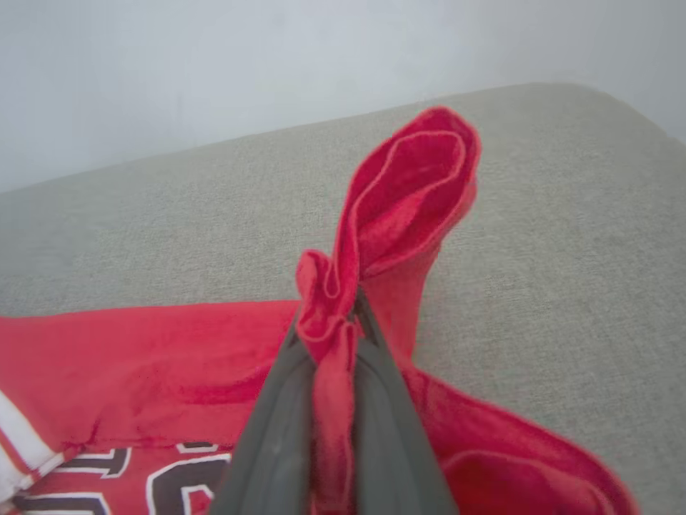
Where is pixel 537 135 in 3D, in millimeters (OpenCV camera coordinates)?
(160, -100, 291)

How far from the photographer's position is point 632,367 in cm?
15.3

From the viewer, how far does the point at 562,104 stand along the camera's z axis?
0.329 metres

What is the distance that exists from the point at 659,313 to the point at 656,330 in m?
0.011

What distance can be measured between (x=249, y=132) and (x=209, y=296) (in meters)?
0.375

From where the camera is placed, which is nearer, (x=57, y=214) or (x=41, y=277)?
(x=41, y=277)

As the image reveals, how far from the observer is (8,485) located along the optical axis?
14.5cm

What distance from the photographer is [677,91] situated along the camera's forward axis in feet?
1.655

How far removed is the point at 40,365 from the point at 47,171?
0.496 metres

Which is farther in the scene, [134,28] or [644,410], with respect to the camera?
[134,28]

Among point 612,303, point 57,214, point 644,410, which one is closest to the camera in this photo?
point 644,410

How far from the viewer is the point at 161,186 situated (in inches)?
12.60

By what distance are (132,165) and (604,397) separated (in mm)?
429

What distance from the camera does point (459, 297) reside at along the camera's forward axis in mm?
189

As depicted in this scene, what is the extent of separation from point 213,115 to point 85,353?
405 millimetres

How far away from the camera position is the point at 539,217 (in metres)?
0.222

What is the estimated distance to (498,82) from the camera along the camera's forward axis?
493mm

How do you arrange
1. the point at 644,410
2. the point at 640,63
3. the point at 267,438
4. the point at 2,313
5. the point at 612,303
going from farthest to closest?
the point at 640,63
the point at 2,313
the point at 612,303
the point at 644,410
the point at 267,438

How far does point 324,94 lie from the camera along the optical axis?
1.624 feet

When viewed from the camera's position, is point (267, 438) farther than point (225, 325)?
No

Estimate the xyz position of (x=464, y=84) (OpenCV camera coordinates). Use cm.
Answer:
(16.7, -23.8, 49.4)

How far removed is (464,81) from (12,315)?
547 mm

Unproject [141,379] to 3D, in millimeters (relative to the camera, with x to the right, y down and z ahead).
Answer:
(-102, 62, 172)
